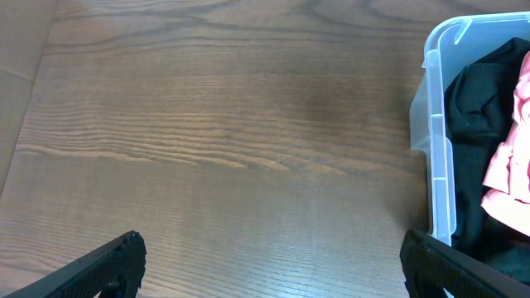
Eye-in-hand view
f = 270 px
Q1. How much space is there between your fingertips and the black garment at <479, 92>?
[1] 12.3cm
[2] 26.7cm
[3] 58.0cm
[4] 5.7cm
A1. 2

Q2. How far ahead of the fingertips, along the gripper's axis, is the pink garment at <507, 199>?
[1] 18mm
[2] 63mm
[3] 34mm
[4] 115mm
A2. 4

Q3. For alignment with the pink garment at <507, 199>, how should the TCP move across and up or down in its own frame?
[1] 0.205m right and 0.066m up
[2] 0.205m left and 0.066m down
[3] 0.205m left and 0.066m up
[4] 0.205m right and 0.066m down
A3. 4

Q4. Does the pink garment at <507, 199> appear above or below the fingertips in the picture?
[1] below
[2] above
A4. 2

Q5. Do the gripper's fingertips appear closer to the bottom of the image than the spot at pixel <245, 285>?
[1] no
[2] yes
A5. 1

